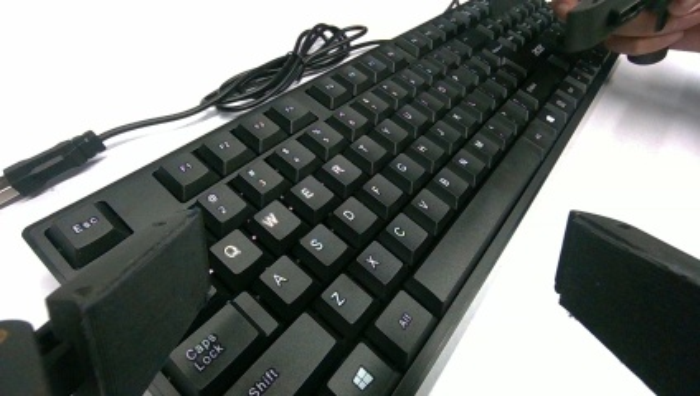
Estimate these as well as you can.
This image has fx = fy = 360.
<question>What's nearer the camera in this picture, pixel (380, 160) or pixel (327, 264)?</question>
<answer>pixel (327, 264)</answer>
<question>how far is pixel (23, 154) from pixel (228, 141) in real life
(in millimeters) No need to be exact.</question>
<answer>90 millimetres</answer>
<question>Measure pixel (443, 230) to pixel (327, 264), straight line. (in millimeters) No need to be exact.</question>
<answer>56 millimetres</answer>
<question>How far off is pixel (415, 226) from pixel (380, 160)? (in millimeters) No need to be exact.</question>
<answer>37 millimetres</answer>
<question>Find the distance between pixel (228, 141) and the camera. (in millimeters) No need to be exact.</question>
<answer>151 millimetres</answer>
